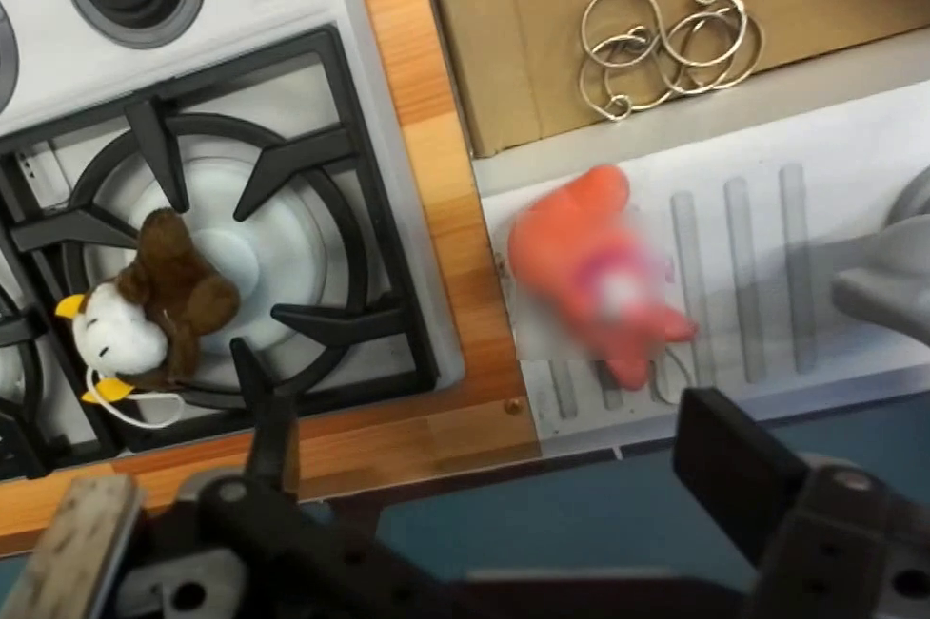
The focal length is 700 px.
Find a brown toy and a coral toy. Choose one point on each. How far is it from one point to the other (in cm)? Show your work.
Brown toy: pixel (175, 285), depth ≈ 23.8 cm
Coral toy: pixel (576, 247), depth ≈ 24.1 cm
Difference across the image ≈ 13.8 cm
Depth difference = 24.1 - 23.8 = 0.3 cm
Distance = √(difference across the image² + depth difference²) = √(13.8² + 0.3²) = 13.8 cm
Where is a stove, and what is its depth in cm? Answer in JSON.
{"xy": [52, 87], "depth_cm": 24.3}
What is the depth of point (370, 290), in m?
0.259
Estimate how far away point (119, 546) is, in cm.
9.8
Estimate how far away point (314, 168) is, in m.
0.237
